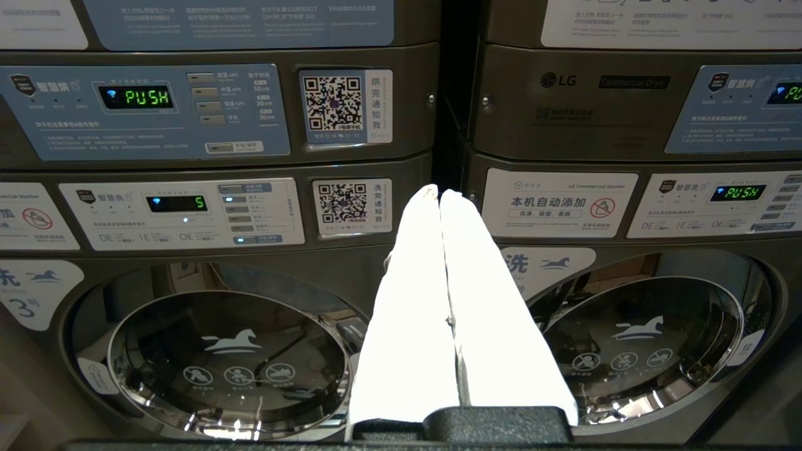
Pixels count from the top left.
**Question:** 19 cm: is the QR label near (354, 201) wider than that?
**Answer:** no

